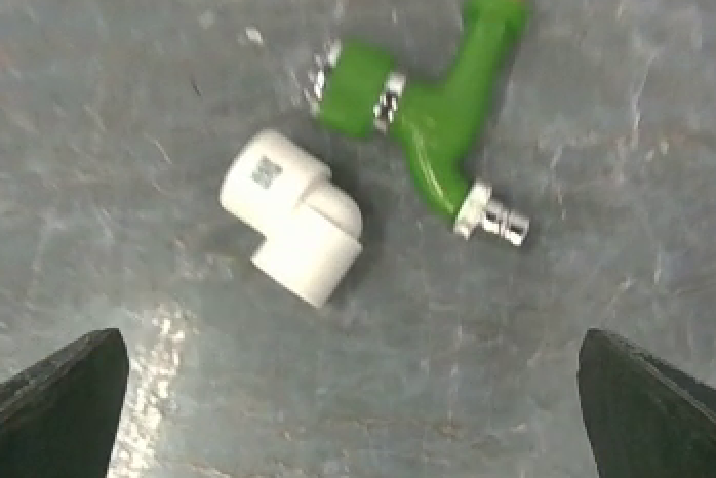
The green faucet at pixel 425,115 is located 18.4 cm from the end effector's fingertips.
